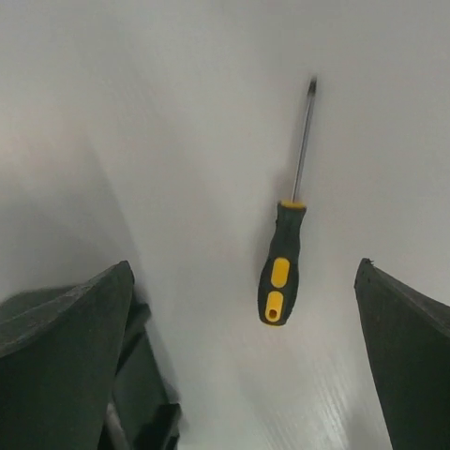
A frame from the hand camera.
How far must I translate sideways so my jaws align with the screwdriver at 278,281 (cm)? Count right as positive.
2.2
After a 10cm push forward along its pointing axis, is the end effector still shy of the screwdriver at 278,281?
nope
